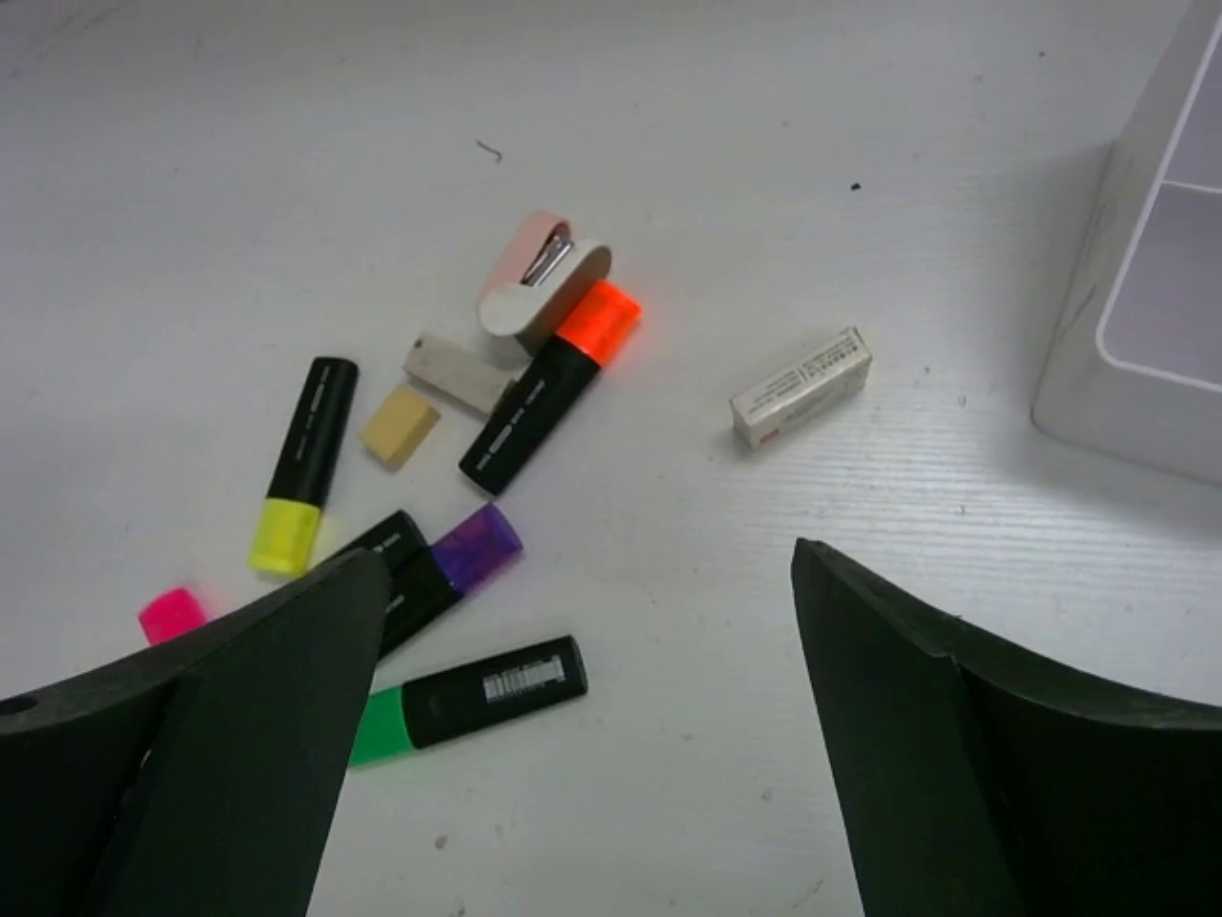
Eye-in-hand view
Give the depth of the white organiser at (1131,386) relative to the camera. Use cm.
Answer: 22.9 cm
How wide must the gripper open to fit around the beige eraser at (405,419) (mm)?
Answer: 33 mm
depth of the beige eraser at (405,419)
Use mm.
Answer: 342 mm
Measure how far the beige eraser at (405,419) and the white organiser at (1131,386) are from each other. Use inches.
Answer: 10.9 in
